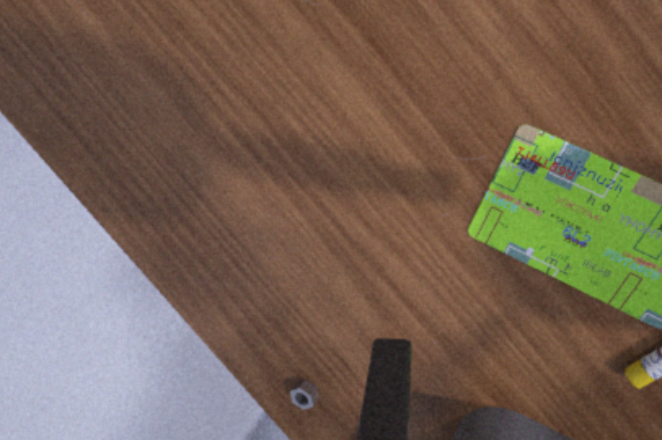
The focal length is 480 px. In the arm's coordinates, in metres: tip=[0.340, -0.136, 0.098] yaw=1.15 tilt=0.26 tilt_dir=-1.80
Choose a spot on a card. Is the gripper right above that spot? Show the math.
Card: at (602, 227)
Spot straight below the gripper: (575, 205)
Offset right in the picture ~ 0.011 m
Offset up in the picture ~ -0.008 m
Picture right, in the arm's axes = (cos(yaw), sin(yaw)) = (cos(1.15), sin(1.15)) = (0.408, 0.913)
Picture up, in the arm's axes = (-sin(yaw), cos(yaw)) = (-0.913, 0.408)
Move = offset right * picture right + offset up * picture up = 0.011 * (0.408, 0.913) + (-0.008) * (-0.913, 0.408) = (0.012, 0.007) m
Goal = tip + move = (0.340, -0.136) + (0.012, 0.007) = (0.352, -0.129) m
Length of the move = sqrt(0.012**2 + 0.007**2) = 0.014 m
Lined up (within 0.02 m)? 0.014 < 0.02, so yes
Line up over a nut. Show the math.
Nut: at (304, 395)
Spot straight below the gripper: (575, 205)
Offset right in the picture ~ -0.124 m
Offset up in the picture ~ -0.136 m
Picture right, in the arm's axes = (cos(yaw), sin(yaw)) = (cos(1.15), sin(1.15)) = (0.408, 0.913)
Picture up, in the arm's axes = (-sin(yaw), cos(yaw)) = (-0.913, 0.408)
Move = offset right * picture right + offset up * picture up = -0.124 * (0.408, 0.913) + (-0.136) * (-0.913, 0.408) = (0.074, -0.169) m
Goal = tip + move = (0.340, -0.136) + (0.074, -0.169) = (0.414, -0.305) m
Length of the move = sqrt(0.074**2 + (-0.169)**2) = 0.184 m
Already lined up (within 0.02 m)? 0.184 >= 0.02, so no
